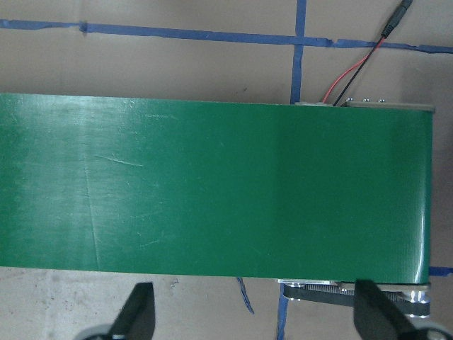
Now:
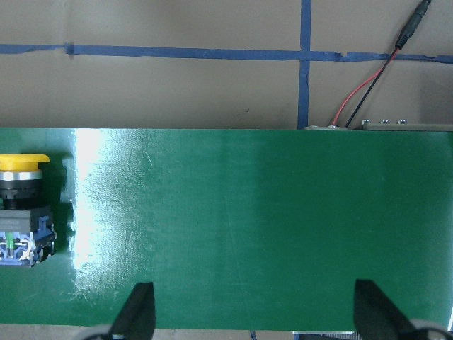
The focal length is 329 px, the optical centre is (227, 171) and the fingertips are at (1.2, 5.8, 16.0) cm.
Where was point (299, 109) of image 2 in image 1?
[292, 89]
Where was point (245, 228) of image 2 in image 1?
[245, 190]
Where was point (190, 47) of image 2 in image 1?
[194, 29]
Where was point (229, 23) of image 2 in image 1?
[231, 7]
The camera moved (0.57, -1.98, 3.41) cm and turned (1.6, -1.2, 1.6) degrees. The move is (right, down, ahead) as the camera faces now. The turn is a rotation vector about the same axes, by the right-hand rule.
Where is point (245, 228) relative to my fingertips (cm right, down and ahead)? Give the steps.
In image 1: (245, 190)
Lens distortion: small
Corrected for the turn = (245, 190) rotated by (-1.6, 1.2, -1.6) degrees = (253, 199)
Shift in y = 199 − 228 = -29 px
Pixels from centre = 199 − 171 = 28 px
Depth = (focal length × move down − pixels from centre × move ahead) / shift = (329 × (-1.98) − 28 × 3.41) / (-29) = (-651.42 − 95.48) / (-29) = -746.9 / (-29) = 25.8 cm
Right of the camera = (x − centre x) × depth / focal length = (245 − 227) × 25.8 / 329 = 1.4 cm
Down from the camera = (y − centre y) × depth / focal length = (228 − 171) × 25.8 / 329 = 4.5 cm
From the fingertips = (right, down, depth) − fingertips = (1.4, 4.5, 25.8) − (1.2, 5.8, 16.0) = (0.2, -1.3, 9.8) cm
Between the fingers? no
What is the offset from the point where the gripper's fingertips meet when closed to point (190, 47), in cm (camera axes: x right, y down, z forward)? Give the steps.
In image 1: (194, 29)
Lens distortion: small
Corrected for the turn = (194, 29) rotated by (-1.6, 1.2, -1.6) degrees = (198, 41)
Shift in x = 198 − 190 = 8 px, too small to triangulate
Depth by eye ≈ 32.8 cm
Right of the camera = (x − centre x) × depth / focal length = (190 − 227) × 32.8 / 329 = -3.7 cm
Down from the camera = (y − centre y) × depth / focal length = (47 − 171) × 32.8 / 329 = -12.4 cm
From the fingertips = (right, down, depth) − fingertips = (-3.7, -12.4, 32.8) − (1.2, 5.8, 16.0) = (-4.9, -18.2, 16.8) cm
Between the fingers? no
